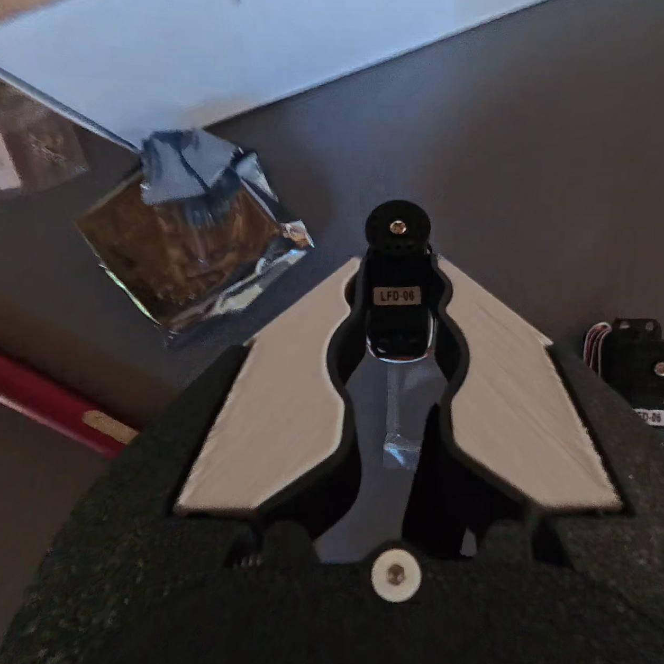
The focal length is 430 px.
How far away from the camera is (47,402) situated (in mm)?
225

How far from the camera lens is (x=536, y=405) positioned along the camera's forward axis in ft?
0.25

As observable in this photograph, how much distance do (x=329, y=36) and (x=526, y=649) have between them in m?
0.20

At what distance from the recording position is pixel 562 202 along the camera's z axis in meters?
0.18

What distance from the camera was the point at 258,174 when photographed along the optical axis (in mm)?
200

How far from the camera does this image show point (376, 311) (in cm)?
13.7

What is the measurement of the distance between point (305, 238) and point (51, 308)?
134mm

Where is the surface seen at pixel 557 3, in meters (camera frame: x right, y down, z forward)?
(0.109, -0.158, 0.177)

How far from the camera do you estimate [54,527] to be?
0.25m

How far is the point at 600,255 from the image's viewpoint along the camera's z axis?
182 millimetres

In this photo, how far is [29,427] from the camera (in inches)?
9.62

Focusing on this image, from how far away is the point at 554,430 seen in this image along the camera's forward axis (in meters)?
0.07

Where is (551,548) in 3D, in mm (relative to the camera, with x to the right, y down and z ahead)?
(32, 31, 59)

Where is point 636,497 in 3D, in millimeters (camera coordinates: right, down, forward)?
(46, 25, 59)
